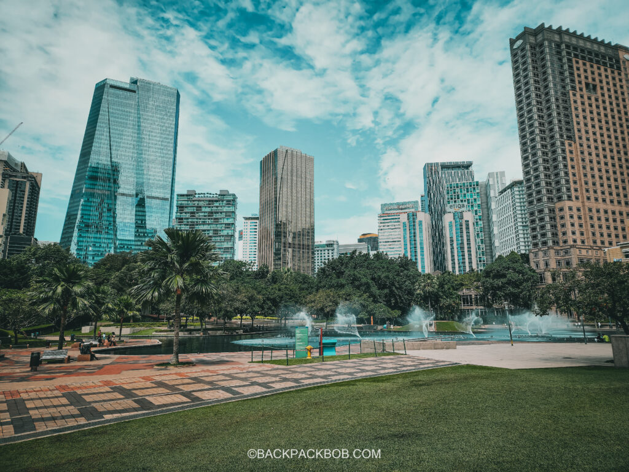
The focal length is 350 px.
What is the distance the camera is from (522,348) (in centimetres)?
3047

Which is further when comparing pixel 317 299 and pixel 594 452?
pixel 317 299

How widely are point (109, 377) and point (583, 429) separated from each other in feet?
59.9

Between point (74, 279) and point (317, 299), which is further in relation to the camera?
point (317, 299)

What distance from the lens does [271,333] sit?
68.8 meters

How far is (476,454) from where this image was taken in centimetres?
644

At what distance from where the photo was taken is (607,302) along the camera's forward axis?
20.0 meters

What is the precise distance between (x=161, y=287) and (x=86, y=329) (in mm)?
49481

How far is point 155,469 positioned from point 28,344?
130ft

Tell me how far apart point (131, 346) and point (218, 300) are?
21.5 meters

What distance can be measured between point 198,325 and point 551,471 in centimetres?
7908

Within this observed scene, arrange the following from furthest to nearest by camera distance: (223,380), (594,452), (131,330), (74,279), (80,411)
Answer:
(131,330), (74,279), (223,380), (80,411), (594,452)

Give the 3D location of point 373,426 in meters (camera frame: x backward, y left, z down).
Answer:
(-8.36, -1.39, 4.51)

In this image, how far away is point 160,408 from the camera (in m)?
10.7

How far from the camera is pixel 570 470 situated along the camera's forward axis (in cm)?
564

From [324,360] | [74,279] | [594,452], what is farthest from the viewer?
[74,279]

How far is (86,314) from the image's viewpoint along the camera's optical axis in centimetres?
6209

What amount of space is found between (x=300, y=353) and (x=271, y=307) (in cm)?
5554

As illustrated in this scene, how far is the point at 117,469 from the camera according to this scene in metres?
6.13

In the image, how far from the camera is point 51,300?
26.9m

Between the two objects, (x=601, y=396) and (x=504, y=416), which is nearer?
(x=504, y=416)

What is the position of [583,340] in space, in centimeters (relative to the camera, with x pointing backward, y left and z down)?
(-3831, -2920, 1129)

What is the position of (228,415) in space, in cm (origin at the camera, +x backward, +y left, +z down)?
(-978, 237, 496)
